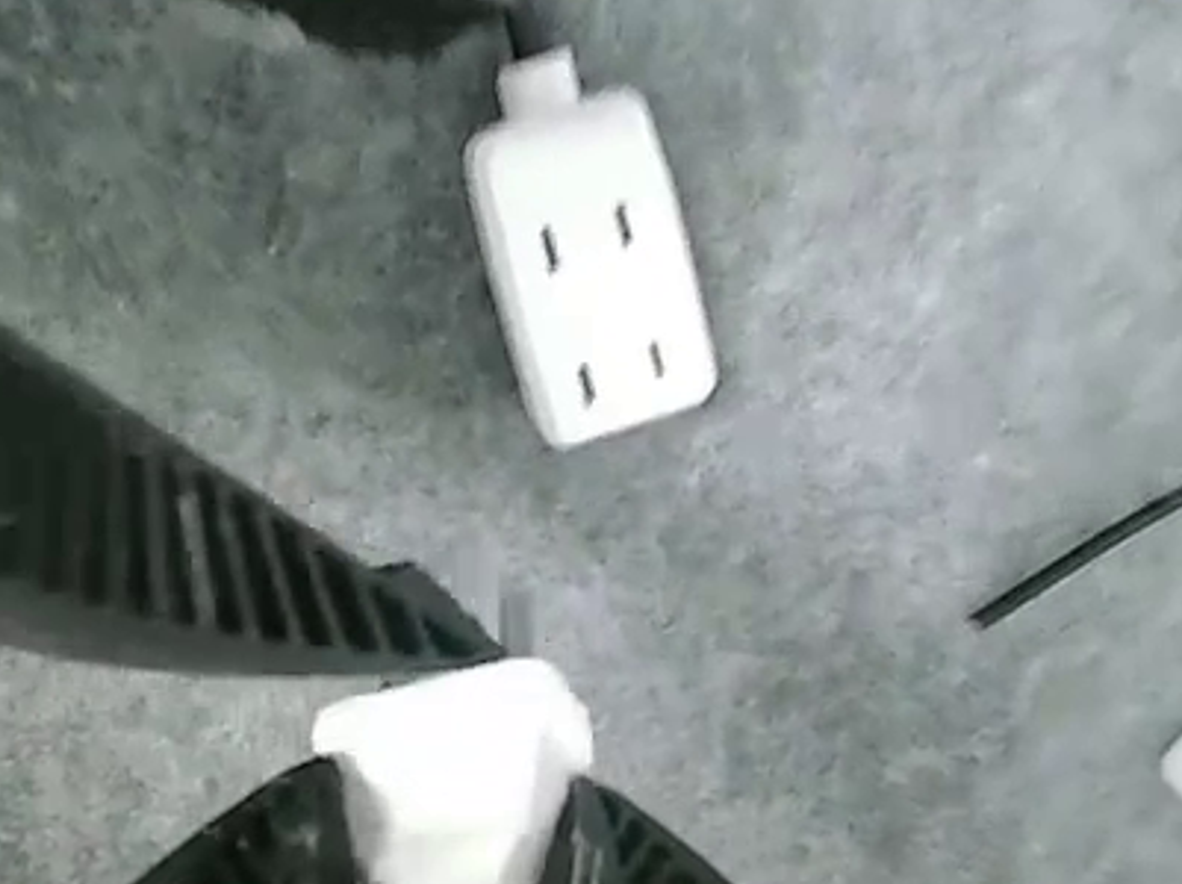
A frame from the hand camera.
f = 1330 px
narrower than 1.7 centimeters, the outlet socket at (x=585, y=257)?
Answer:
No
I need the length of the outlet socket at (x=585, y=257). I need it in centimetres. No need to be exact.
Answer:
Physically, the outlet socket at (x=585, y=257) is about 6 centimeters in length.
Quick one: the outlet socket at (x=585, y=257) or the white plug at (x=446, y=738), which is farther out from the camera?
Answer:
Between the outlet socket at (x=585, y=257) and the white plug at (x=446, y=738), the one that lies farther from the camera is the outlet socket.
